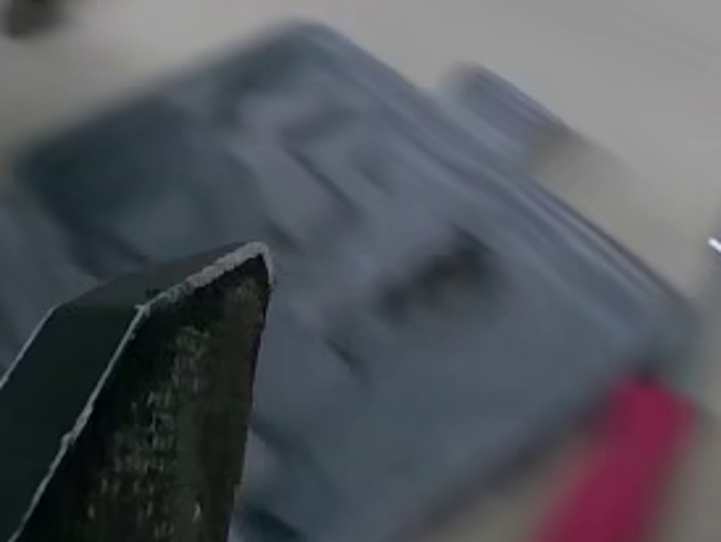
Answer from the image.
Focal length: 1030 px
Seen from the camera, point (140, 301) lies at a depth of 7.6 cm.
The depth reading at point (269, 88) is 36.3 cm.
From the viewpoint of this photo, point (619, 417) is 23.6 cm away.
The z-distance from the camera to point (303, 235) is 30.9 cm.
